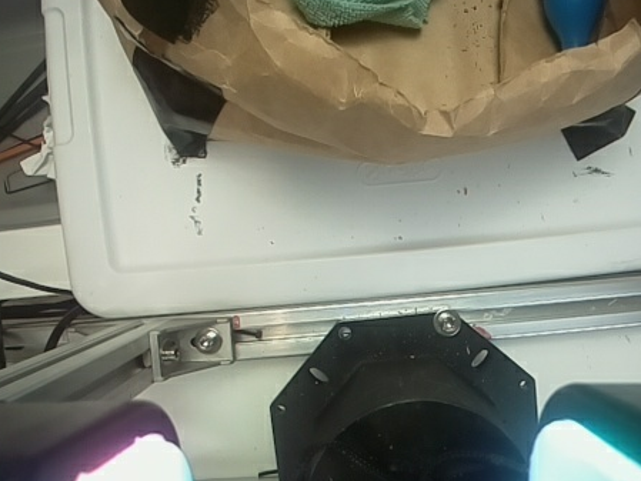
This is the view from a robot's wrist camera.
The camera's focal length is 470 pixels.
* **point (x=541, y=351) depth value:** 0.266 metres
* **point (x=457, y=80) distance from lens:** 0.255 metres
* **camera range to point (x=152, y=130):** 0.287 metres
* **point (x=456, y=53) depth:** 0.255 metres
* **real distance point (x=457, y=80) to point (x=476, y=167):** 0.049 metres
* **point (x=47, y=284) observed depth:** 0.310 metres
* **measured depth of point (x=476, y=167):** 0.268 metres
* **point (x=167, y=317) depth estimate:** 0.283 metres
